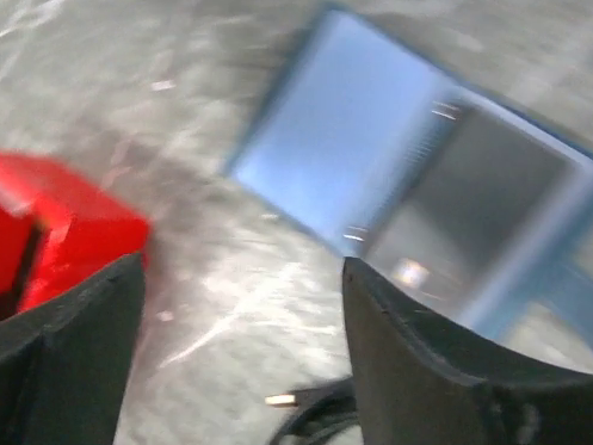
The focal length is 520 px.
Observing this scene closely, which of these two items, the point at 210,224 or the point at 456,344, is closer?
the point at 456,344

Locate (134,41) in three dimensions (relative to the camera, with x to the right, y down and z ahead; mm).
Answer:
(-105, -117, 323)

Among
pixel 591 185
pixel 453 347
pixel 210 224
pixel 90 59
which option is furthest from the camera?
pixel 90 59

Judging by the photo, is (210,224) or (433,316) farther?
(210,224)

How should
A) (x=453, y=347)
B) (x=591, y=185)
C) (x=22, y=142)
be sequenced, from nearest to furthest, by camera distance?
(x=453, y=347) → (x=591, y=185) → (x=22, y=142)

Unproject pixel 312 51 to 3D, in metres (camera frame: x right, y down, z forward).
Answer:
(0.007, -0.084, 0.252)

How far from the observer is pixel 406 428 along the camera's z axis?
0.086 m

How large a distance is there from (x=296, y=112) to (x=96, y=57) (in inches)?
6.71

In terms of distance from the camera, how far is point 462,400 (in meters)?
0.063

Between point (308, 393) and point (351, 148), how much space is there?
0.130 metres

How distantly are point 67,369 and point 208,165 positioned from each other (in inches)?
8.65

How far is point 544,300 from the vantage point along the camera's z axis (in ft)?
0.762

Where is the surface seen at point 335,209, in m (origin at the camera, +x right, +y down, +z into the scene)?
(0.018, -0.007, 0.250)

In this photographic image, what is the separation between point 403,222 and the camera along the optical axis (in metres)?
0.241

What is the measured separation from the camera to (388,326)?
96 mm

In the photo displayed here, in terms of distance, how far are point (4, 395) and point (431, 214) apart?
19.7 cm

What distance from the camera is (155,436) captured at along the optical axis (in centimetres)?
32.0

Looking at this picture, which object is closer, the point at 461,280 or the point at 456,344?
the point at 456,344

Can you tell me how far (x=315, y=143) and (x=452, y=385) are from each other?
19.2 centimetres

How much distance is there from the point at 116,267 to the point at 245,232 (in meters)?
0.166

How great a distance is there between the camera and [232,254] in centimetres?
29.6

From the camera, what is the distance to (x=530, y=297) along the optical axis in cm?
23.0

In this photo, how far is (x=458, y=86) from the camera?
9.02 inches
